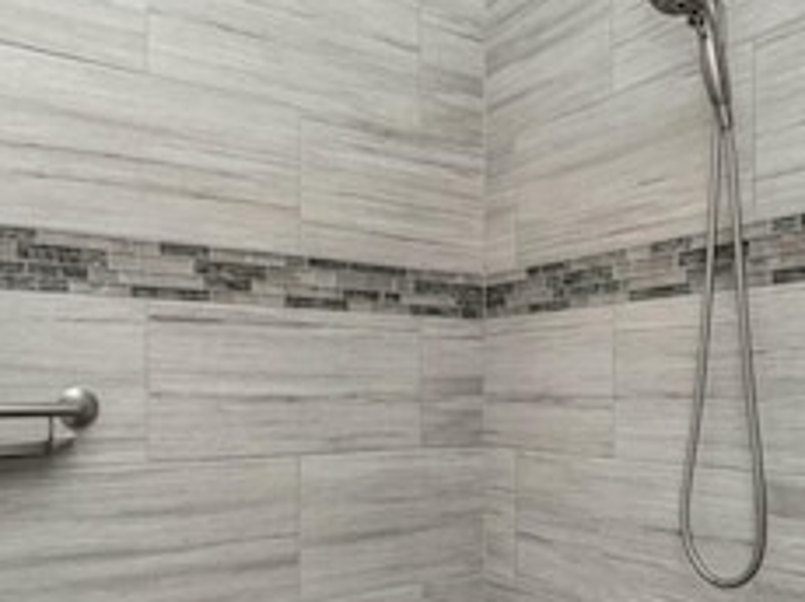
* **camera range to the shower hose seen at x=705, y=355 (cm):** 164
